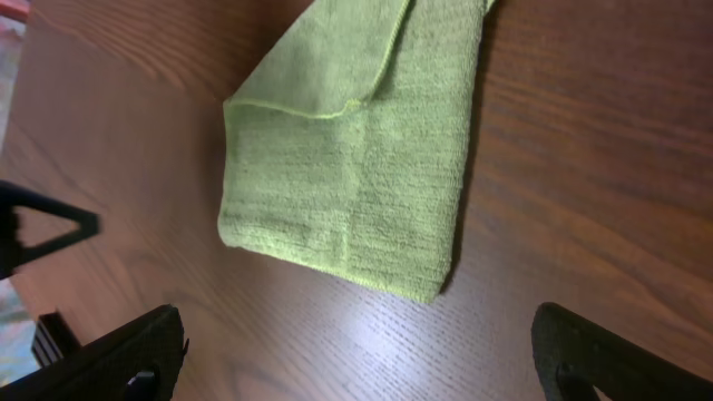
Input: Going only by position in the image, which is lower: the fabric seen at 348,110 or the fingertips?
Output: The fingertips
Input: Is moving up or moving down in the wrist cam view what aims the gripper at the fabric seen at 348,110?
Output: Up
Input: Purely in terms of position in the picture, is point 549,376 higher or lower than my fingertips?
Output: Lower
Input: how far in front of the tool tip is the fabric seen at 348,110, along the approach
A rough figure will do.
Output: 0.18 m
